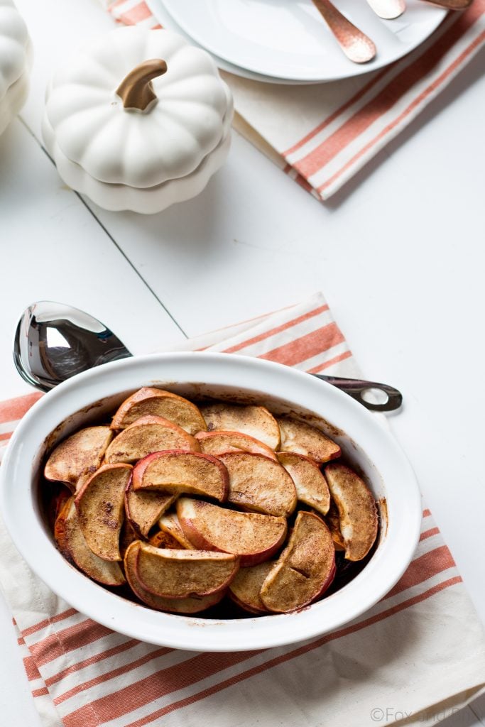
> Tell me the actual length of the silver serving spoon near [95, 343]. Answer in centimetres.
24.6
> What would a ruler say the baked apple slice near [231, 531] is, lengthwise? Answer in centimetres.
6.1
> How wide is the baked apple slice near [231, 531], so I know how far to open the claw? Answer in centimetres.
2.3
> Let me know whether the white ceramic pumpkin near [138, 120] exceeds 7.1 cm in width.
yes
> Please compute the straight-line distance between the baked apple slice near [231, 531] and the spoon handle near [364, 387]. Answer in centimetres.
15.7
